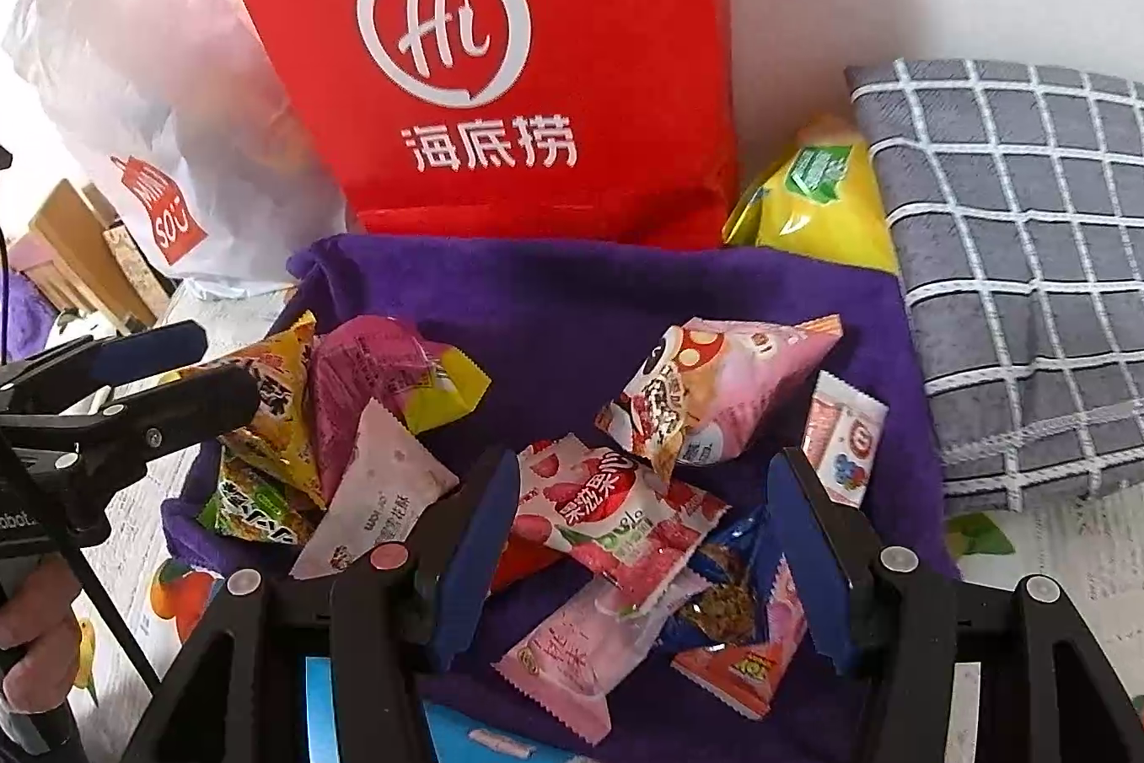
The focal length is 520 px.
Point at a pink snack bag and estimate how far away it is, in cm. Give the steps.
Position in the image: (697, 402)
Opposite edges: (669, 328), (764, 413)
Size in the image = √((764 − 669)² + (413 − 328)²) = 127 px
True size ≈ 4.6 cm
Distance from the camera = focal length × true size ÷ size in the image = 520 × 4.6 ÷ 127 = 18.8 cm
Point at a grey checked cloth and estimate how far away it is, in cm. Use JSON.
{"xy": [1076, 231], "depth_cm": 19.7}
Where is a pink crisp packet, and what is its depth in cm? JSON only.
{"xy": [580, 653], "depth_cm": 13.9}
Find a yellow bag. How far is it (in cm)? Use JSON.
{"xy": [819, 204], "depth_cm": 23.7}
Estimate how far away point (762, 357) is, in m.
0.18
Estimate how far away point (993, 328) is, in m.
0.18
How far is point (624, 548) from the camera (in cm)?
15.1
